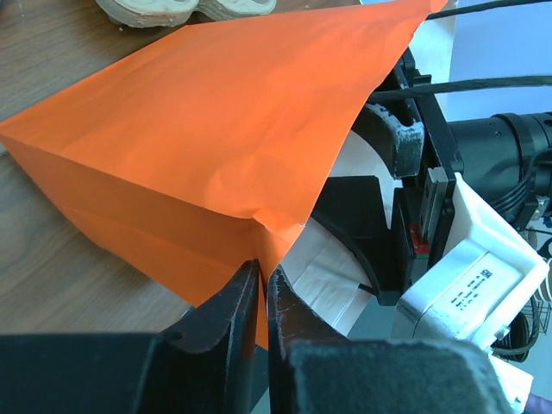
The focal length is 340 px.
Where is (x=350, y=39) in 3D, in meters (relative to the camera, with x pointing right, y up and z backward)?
(0.039, 0.097, -0.190)

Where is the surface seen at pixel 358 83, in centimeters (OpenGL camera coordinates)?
(3.7, 6.1, -16.0)

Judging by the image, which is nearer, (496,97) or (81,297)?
(81,297)

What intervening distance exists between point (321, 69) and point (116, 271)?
0.28 m

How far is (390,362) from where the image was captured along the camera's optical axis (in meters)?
0.03

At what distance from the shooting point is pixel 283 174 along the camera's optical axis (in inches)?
5.14

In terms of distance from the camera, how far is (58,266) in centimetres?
30.7

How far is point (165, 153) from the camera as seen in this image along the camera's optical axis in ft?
0.51

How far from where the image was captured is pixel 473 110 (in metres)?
0.70

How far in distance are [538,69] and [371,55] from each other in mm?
597

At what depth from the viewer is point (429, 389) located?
0.101 feet

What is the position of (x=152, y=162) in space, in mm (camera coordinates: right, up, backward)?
(-59, 22, -153)

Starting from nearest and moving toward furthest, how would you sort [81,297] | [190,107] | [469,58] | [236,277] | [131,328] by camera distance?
[236,277]
[190,107]
[81,297]
[131,328]
[469,58]

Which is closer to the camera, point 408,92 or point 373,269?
point 408,92

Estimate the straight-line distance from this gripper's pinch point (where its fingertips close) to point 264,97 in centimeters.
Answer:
8.3

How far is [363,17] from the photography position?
0.20 metres

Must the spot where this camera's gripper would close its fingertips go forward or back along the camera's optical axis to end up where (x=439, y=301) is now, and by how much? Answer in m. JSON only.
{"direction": "back", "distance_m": 0.031}

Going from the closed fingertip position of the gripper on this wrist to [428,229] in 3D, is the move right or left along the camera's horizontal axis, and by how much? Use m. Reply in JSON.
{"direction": "right", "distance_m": 0.082}

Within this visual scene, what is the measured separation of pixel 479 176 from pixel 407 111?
52 mm

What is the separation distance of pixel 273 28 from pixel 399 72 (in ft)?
0.31

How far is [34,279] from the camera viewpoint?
29.5cm

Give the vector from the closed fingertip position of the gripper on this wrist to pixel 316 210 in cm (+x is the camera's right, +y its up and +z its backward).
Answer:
(3.4, 2.4, -9.6)

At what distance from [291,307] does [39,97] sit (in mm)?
345

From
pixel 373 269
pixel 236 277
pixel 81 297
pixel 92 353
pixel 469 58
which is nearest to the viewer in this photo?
pixel 92 353

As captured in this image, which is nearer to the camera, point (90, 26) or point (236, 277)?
point (236, 277)

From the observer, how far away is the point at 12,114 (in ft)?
0.98

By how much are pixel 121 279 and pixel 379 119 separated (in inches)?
11.77
